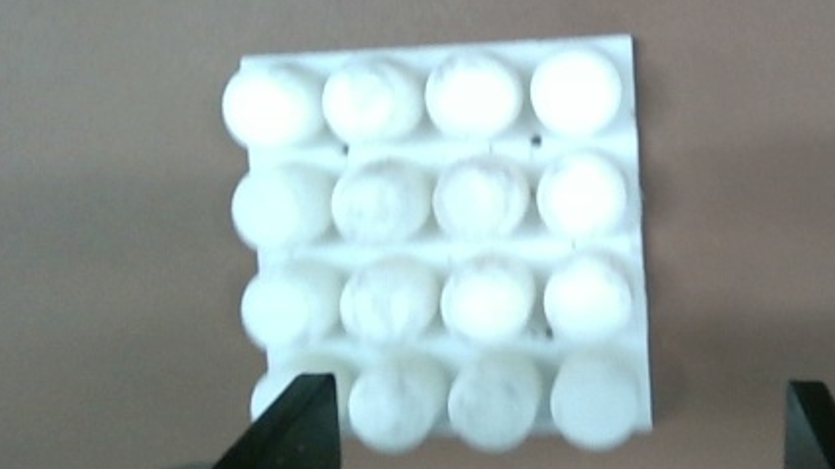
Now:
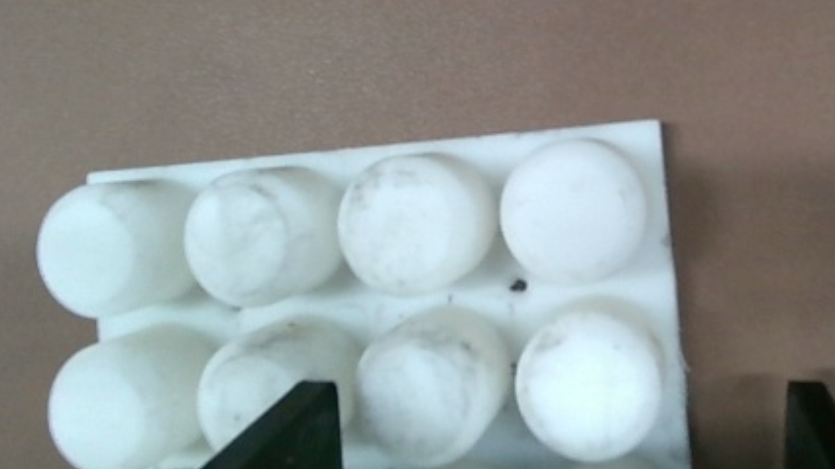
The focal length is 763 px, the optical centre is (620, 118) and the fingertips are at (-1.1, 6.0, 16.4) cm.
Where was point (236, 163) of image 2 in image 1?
[346, 54]
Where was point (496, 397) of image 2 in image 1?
[524, 207]
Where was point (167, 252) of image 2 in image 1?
[309, 110]
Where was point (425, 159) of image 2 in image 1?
[481, 55]
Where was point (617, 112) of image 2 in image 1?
[604, 29]
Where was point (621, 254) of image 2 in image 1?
[605, 121]
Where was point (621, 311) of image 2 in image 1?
[603, 154]
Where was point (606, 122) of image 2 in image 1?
[596, 35]
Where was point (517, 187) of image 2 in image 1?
[541, 76]
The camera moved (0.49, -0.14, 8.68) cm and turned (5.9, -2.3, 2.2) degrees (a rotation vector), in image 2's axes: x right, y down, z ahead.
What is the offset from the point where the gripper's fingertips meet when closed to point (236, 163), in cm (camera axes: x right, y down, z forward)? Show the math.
Same point in image 1: (346, 54)
Lens distortion: small
Corrected for the turn = (346, 54) rotated by (-5.9, 2.3, -2.2) degrees = (380, 143)
Disparity in x = 380 − 236 = 144 px
Pixels from centre = 380 − 620 = -240 px
Depth = (focal length × move right − pixels from centre × move ahead) ÷ disparity = (763 × 0.49 − (-240) × 8.68) ÷ 144 = (373.87 − (-2083.2)) ÷ 144 = 2457.07 ÷ 144 = 17.1 cm
Right of the camera = (x − centre x) × depth ÷ focal length = (236 − 620) × 17.1 ÷ 763 = -8.6 cm
Down from the camera = (y − centre y) × depth ÷ focal length = (163 − 118) × 17.1 ÷ 763 = 1.0 cm
From the fingertips = (right, down, depth) − fingertips = (-8.6, 1.0, 17.1) − (-1.1, 6.0, 16.4) = (-7.5, -5.0, 0.7) cm
Between the fingers? no
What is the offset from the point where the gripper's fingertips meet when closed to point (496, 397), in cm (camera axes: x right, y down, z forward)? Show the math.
Same point in image 1: (524, 207)
Lens distortion: small
Corrected for the turn = (524, 207) rotated by (-5.9, 2.3, -2.2) degrees = (559, 290)
Disparity in y = 290 − 397 = -107 px
Pixels from centre = 290 − 118 = 172 px
Depth = (focal length × move down − pixels from centre × move ahead) ÷ disparity = (763 × (-0.14) − 172 × 8.68) ÷ (-107) = (-106.82 − 1492.96) ÷ (-107) = -1599.78 ÷ (-107) = 15.0 cm
Right of the camera = (x − centre x) × depth ÷ focal length = (496 − 620) × 15.0 ÷ 763 = -2.4 cm
Down from the camera = (y − centre y) × depth ÷ focal length = (397 − 118) × 15.0 ÷ 763 = 5.5 cm
From the fingertips = (right, down, depth) − fingertips = (-2.4, 5.5, 15.0) − (-1.1, 6.0, 16.4) = (-1.3, -0.5, -1.4) cm
Between the fingers? yes
